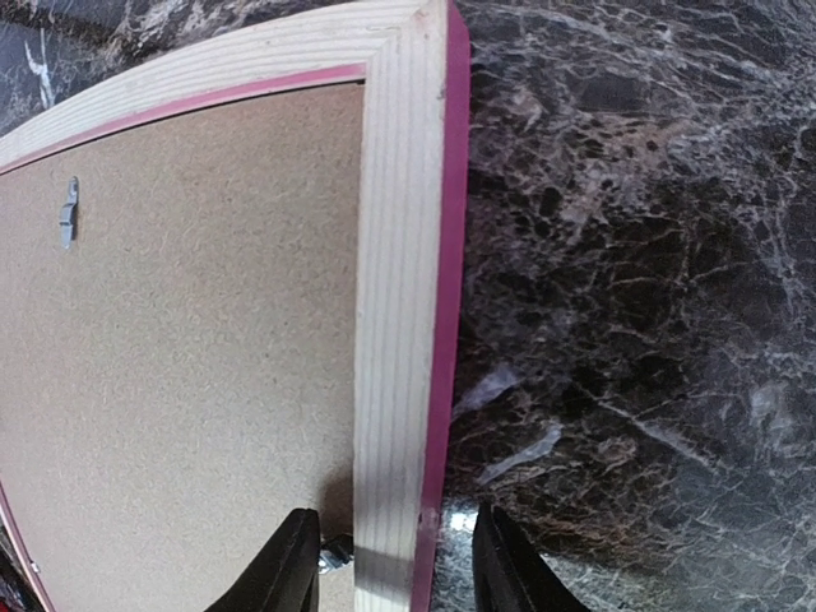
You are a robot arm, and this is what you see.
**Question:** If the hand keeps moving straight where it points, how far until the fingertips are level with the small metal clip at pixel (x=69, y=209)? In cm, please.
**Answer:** 5.6 cm.

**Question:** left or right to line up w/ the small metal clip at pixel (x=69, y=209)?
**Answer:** Left.

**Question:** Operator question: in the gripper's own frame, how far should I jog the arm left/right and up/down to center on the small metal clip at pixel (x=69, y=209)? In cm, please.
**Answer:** Left by 11.0 cm, then up by 6.7 cm.

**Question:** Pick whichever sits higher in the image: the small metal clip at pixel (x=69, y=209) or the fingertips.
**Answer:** The small metal clip at pixel (x=69, y=209).

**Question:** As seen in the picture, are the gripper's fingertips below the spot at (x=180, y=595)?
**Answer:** No.

